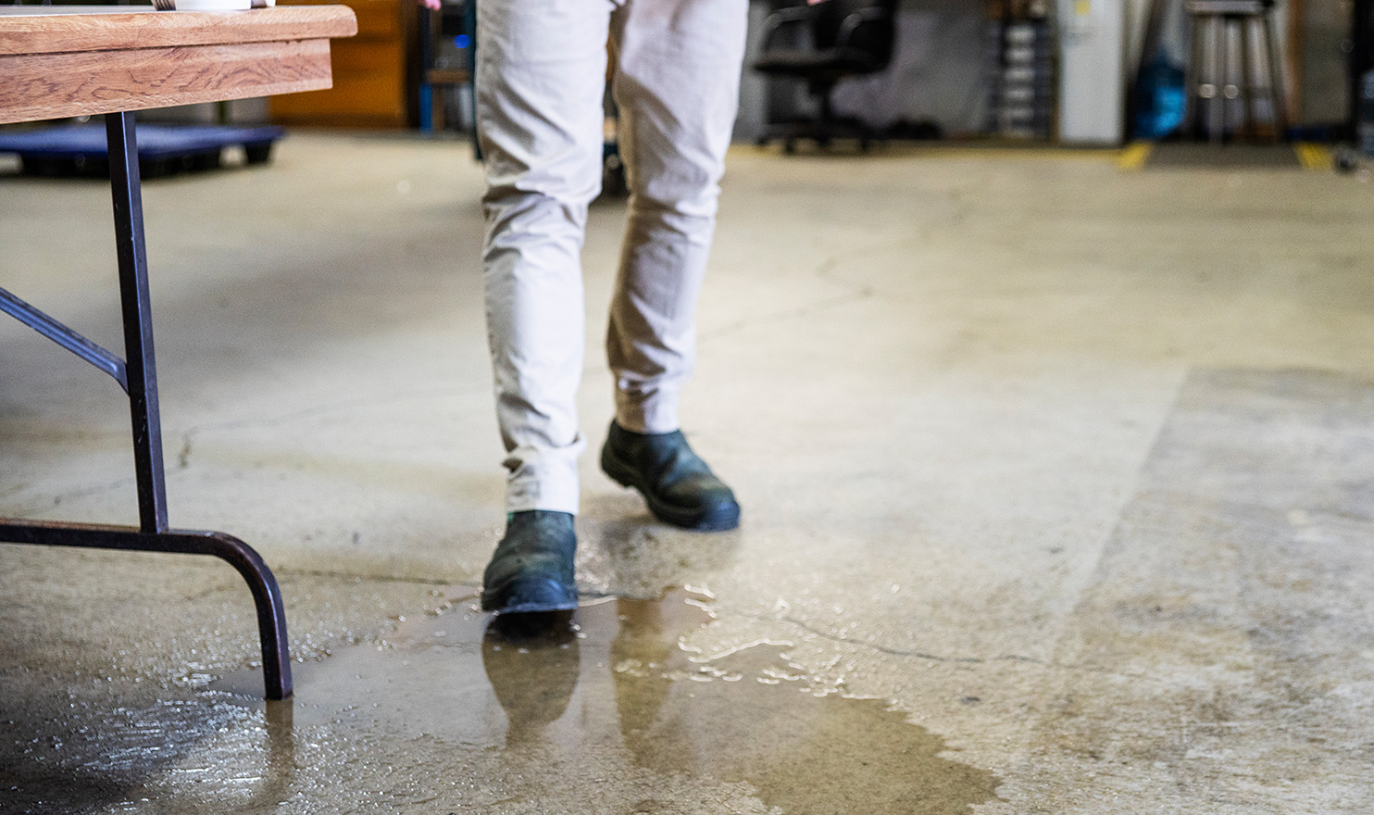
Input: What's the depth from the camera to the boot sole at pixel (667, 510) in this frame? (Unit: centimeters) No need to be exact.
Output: approximately 294 cm
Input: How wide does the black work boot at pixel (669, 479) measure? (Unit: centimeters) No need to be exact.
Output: approximately 10 cm
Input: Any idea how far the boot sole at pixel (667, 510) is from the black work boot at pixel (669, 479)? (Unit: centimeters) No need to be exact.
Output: approximately 4 cm
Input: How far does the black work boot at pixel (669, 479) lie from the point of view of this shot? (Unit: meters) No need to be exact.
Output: approximately 2.94 m
